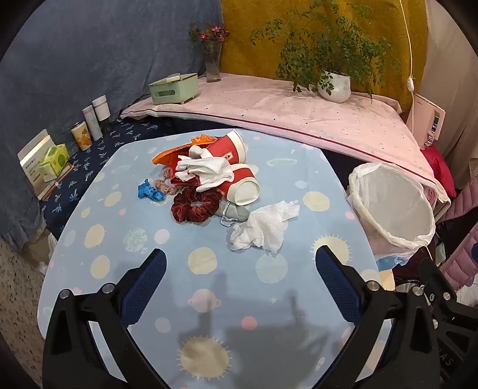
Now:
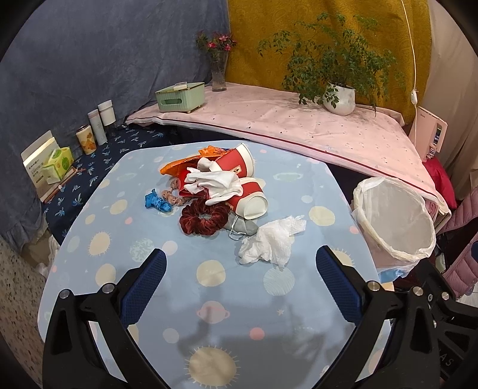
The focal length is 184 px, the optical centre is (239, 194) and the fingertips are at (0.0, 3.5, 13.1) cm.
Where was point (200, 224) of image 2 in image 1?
[191, 211]
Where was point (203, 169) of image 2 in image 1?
[194, 156]
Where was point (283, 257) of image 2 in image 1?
[276, 243]
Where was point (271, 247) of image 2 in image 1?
[263, 233]
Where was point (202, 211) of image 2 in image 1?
[193, 198]
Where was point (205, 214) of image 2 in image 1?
[197, 202]
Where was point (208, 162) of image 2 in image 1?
[199, 150]
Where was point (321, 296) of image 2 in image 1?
[316, 283]
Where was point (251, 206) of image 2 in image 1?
[242, 192]
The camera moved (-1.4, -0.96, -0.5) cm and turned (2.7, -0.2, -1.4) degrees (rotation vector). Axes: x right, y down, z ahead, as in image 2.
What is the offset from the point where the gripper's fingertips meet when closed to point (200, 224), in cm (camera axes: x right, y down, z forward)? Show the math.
Match in image 1: (191, 211)
Lens distortion: small
Corrected for the turn = (191, 211) rotated by (-2.7, 0.2, 1.4) degrees = (191, 219)
Parallax in x = 191 - 200 = -9 px, too small to triangulate
Estimated depth ~ 30.0 cm
Right of the camera ~ -6.5 cm
Down from the camera ~ 5.0 cm
Offset = (right, down, depth) - fingertips = (-6.5, 5.0, 30.0) - (0.0, 3.5, 13.1) = (-6.5, 1.5, 16.9) cm
Between the fingers? no
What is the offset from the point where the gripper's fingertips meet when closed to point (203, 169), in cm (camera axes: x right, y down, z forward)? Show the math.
Match in image 1: (194, 156)
Lens distortion: small
Corrected for the turn = (194, 156) rotated by (-2.7, 0.2, 1.4) degrees = (196, 164)
Parallax in x = 196 - 203 = -7 px, too small to triangulate
Estimated depth ~ 37.1 cm
Right of the camera = (x - centre x) * depth / focal length = (203 - 239) * 37.1 / 184 = -7.3 cm
Down from the camera = (y - centre y) * depth / focal length = (169 - 194) * 37.1 / 184 = -5.0 cm
Offset = (right, down, depth) - fingertips = (-7.3, -5.0, 37.1) - (0.0, 3.5, 13.1) = (-7.3, -8.5, 24.0) cm
Between the fingers? no
